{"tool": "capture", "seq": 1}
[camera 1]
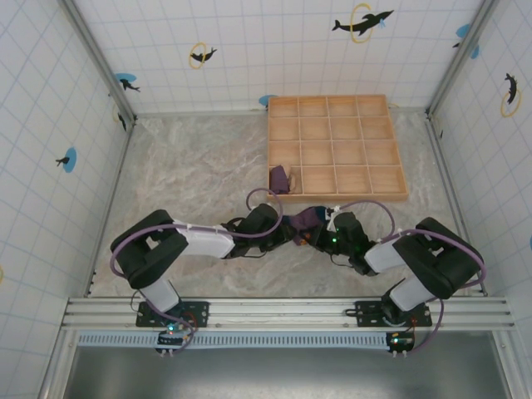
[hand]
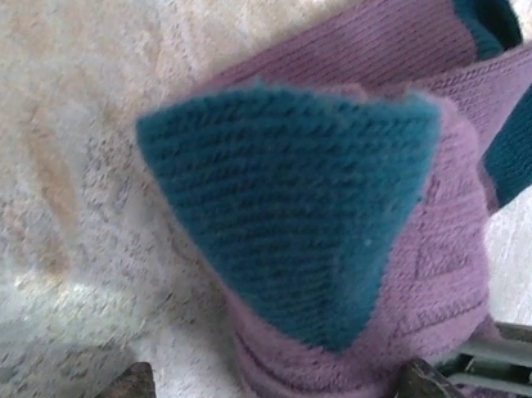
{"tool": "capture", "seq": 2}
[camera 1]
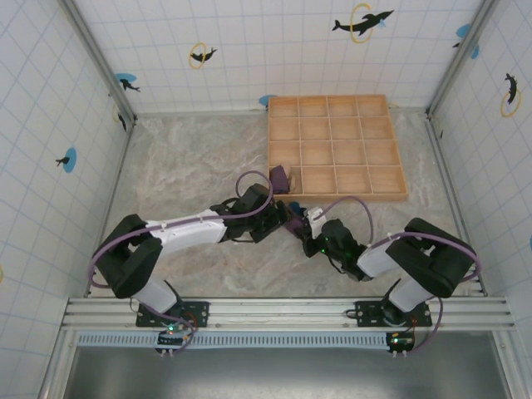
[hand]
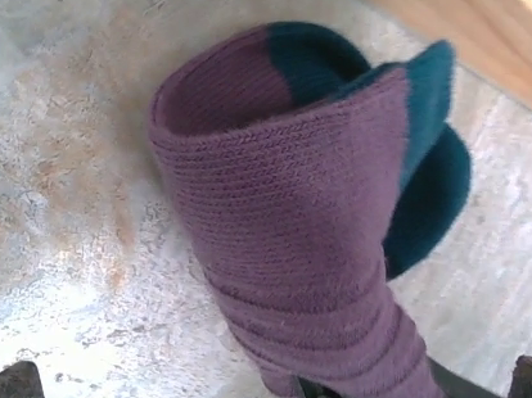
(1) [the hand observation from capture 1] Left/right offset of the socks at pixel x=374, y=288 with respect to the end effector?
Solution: Roughly 18 mm right.
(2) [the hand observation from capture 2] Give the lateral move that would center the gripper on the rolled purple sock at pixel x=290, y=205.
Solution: It's 3 mm right.
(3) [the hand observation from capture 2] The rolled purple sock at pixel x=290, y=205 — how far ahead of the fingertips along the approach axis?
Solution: Approximately 27 mm.
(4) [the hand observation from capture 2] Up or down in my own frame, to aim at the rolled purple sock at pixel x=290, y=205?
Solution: Move up in the image.
